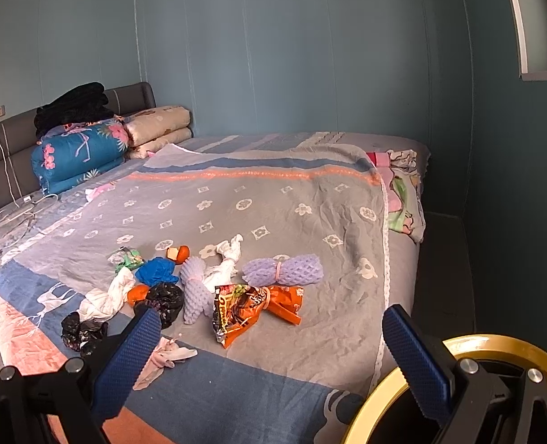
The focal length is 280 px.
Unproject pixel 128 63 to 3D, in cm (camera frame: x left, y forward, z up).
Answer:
(140.0, 208.7, 154.3)

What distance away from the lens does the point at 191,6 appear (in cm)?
168.1

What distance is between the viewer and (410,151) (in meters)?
0.87

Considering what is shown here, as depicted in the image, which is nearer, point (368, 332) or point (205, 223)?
point (368, 332)

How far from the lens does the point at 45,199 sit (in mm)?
1246

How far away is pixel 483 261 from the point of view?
2.908 ft

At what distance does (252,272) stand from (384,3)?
5.482 feet

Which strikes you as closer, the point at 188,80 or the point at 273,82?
the point at 273,82

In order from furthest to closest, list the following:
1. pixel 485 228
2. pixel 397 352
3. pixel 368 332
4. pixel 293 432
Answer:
pixel 485 228, pixel 368 332, pixel 293 432, pixel 397 352

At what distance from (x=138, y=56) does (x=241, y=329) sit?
2.87 m

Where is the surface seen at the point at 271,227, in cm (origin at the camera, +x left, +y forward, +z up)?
(0.4, 60.9, -1.3)

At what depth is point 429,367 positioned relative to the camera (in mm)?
71

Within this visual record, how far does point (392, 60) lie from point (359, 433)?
1.70 meters

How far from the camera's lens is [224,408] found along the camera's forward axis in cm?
24.6

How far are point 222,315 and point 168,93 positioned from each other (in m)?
2.45

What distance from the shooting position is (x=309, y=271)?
1.375 ft

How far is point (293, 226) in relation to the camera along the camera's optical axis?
0.60 metres

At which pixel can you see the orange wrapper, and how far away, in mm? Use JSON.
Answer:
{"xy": [253, 303], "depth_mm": 350}

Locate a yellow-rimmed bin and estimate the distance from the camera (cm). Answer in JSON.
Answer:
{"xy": [390, 427], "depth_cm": 18.2}
